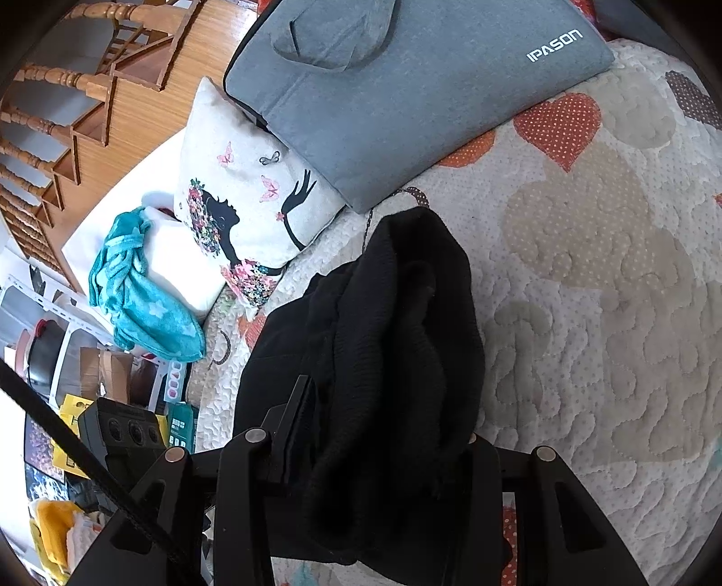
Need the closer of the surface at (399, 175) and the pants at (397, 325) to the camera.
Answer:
the pants at (397, 325)
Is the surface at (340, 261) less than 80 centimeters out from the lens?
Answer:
yes
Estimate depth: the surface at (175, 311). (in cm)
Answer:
approximately 63.3 centimeters
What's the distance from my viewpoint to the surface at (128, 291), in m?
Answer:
approximately 0.547 meters
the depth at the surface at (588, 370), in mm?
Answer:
approximately 104 millimeters
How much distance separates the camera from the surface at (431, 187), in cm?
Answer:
approximately 25.0 centimeters
